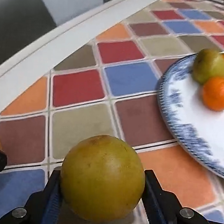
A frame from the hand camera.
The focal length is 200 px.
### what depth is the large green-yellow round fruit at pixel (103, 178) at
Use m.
~0.087 m.

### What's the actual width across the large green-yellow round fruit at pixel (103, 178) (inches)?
~1.7 in.

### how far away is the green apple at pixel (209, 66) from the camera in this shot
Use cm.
~21.0 cm.

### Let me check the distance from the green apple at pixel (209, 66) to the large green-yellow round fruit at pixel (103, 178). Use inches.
~7.9 in.

